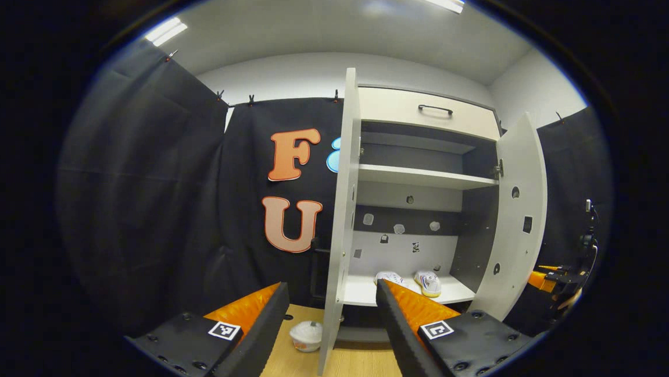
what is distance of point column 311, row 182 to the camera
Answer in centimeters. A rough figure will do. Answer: 92 cm from the camera.
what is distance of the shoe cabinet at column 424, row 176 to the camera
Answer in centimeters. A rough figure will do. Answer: 51 cm from the camera.
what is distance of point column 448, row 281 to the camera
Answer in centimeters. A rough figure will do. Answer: 57 cm from the camera.
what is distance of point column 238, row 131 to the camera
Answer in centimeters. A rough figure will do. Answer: 92 cm from the camera.
